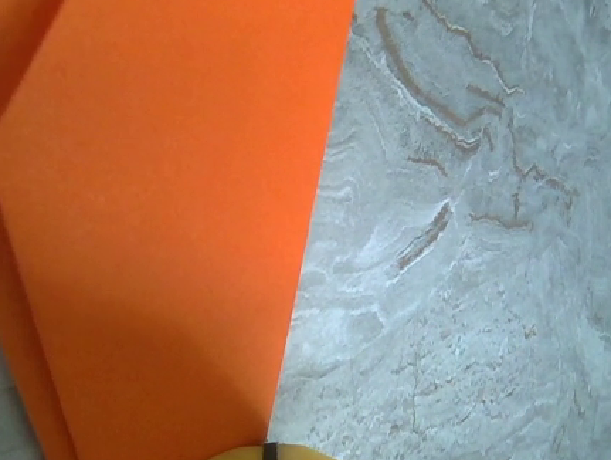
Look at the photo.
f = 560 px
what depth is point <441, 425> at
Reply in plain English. Maybe 15.2 centimetres.
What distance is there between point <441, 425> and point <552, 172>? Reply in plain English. I'd say 9.1 centimetres.
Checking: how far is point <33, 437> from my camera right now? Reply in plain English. It's 6.2 centimetres away.
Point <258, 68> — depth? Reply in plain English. The camera is 7.5 centimetres from point <258, 68>.
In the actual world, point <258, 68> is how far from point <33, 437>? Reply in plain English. Just about 5.4 centimetres.
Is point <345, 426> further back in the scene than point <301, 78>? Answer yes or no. yes
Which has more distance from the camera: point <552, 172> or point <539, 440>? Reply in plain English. Probably point <539, 440>.
